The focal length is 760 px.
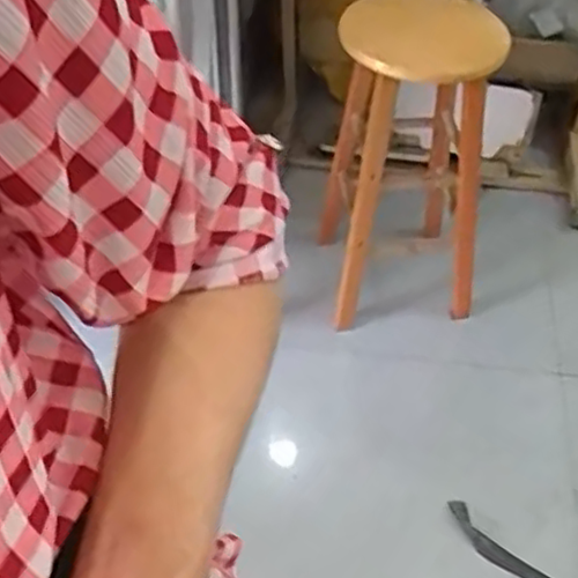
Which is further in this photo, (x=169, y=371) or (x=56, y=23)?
(x=169, y=371)

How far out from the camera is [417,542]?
4.152 ft

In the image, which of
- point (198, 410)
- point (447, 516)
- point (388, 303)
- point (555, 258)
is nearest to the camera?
point (198, 410)

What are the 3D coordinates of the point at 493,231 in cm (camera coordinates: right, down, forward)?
(48.6, -13.4, 180.0)

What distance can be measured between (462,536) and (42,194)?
3.933 feet

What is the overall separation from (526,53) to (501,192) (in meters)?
0.376

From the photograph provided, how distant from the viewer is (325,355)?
5.041 feet

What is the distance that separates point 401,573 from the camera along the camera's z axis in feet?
4.044

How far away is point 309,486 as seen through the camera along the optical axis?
52.73 inches

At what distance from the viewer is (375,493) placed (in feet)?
4.347

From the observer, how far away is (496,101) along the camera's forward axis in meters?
1.820

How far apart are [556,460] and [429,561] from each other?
30.9 cm

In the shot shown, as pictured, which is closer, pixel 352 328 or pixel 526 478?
pixel 526 478

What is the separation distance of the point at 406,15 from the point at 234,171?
3.619 feet

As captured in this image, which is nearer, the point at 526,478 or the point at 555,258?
the point at 526,478

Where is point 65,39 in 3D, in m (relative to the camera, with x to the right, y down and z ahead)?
(-0.059, -0.066, 0.213)

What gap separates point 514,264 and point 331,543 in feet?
2.718

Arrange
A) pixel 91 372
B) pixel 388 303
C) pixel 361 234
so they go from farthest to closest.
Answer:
pixel 388 303, pixel 361 234, pixel 91 372

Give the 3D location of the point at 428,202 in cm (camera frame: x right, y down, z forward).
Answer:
(33.6, -20.4, 182.8)

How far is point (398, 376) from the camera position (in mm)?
1513

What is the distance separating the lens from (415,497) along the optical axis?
1.315 meters

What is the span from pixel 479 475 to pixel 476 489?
0.028 m

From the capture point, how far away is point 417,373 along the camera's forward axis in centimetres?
152.0
